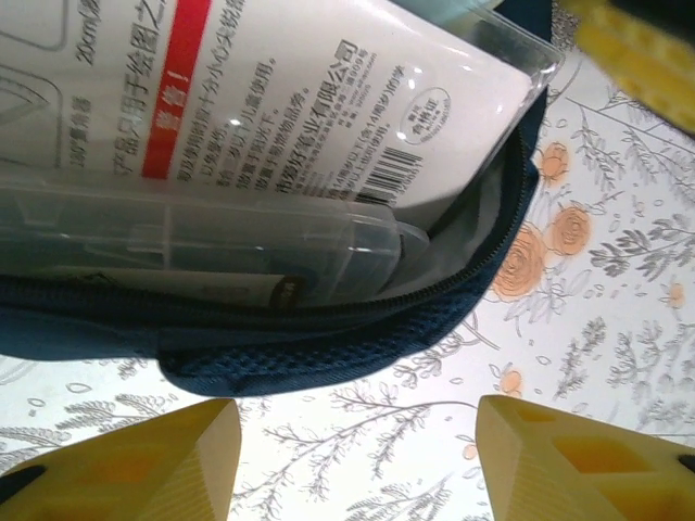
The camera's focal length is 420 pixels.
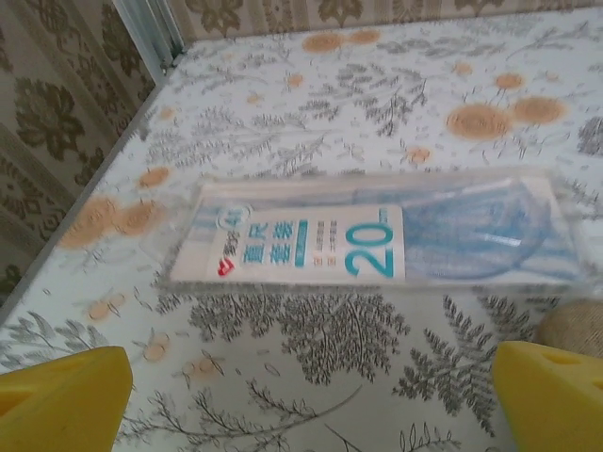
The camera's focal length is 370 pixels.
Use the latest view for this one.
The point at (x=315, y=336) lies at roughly 178 millimeters from the camera.
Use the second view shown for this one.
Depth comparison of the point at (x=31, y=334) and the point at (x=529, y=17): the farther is the point at (x=529, y=17).
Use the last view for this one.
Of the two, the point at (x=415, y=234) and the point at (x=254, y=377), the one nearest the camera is the point at (x=254, y=377).
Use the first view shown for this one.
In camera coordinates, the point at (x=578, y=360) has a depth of 243 millimeters.
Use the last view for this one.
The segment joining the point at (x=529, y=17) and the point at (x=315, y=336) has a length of 346 millimeters.
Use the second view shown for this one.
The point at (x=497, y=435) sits 142 millimeters from the camera.
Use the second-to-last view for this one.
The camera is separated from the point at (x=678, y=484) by 58 millimeters.
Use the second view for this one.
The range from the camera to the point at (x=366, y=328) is 176 millimeters.
